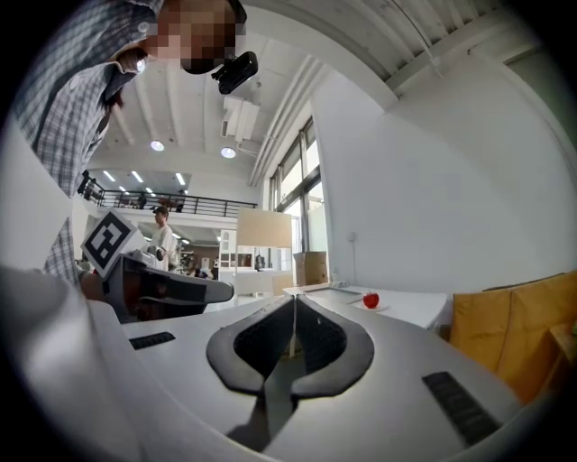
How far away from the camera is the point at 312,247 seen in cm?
261.0

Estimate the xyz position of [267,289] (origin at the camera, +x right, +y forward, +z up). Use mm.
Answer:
(-451, 2124, -968)

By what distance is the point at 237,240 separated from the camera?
6.681 ft

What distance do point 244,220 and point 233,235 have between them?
5.831 feet

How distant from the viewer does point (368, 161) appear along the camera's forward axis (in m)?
1.21

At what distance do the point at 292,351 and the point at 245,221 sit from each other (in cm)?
188.5

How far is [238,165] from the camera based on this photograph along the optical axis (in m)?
5.71

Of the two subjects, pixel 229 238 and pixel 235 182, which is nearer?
pixel 229 238

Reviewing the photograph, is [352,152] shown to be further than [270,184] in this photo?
No

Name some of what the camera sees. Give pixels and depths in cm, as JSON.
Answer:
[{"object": "apple", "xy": [370, 300], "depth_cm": 55.5}]

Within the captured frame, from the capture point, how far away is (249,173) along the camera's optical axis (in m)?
5.89

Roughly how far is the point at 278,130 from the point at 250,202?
3171mm

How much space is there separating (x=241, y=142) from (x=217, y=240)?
13.263ft

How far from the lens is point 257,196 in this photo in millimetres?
5934

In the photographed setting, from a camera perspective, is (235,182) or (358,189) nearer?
(358,189)

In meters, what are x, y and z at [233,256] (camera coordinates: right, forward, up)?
(-1.747, 3.697, -0.754)

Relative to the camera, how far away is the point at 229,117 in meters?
3.05

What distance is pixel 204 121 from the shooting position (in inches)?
139.08
